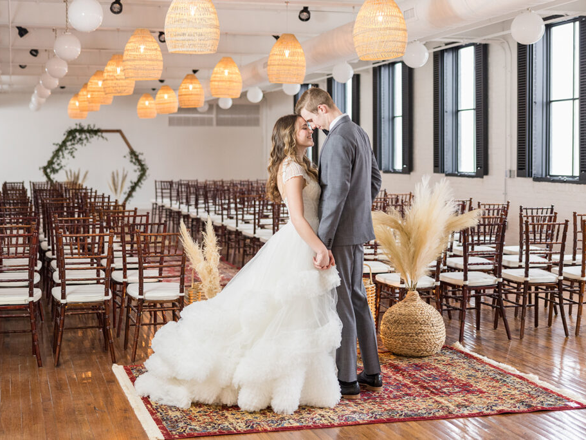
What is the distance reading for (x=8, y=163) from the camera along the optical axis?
67.7ft

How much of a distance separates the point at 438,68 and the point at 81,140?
11.9 metres

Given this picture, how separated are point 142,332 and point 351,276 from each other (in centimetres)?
240

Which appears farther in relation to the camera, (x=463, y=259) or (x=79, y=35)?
(x=79, y=35)

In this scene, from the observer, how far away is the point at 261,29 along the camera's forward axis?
34.9 feet

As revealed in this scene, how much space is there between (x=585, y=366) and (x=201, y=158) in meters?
18.2

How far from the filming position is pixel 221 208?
1063 cm

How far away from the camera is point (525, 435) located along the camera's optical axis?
11.8 ft

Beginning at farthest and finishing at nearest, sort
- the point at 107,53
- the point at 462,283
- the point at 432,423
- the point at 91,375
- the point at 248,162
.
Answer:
the point at 248,162 > the point at 107,53 > the point at 462,283 > the point at 91,375 > the point at 432,423

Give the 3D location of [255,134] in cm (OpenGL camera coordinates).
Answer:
(-114, 262, -2254)

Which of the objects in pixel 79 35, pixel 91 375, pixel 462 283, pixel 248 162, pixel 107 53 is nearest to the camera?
pixel 91 375

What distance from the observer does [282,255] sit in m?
4.10

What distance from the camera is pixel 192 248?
4.75 metres

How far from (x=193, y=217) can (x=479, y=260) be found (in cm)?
621

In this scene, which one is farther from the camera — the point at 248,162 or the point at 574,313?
the point at 248,162

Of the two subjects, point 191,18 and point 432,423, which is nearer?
point 432,423

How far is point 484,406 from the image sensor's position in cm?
402

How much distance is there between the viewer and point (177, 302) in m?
5.19

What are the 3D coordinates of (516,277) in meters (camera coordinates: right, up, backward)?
(1.76, -0.45, -5.76)

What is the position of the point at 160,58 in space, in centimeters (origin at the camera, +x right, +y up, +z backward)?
(-126, 153, -700)

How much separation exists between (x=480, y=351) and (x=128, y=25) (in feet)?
22.4

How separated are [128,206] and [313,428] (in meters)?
18.4

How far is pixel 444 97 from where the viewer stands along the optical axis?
39.1 ft
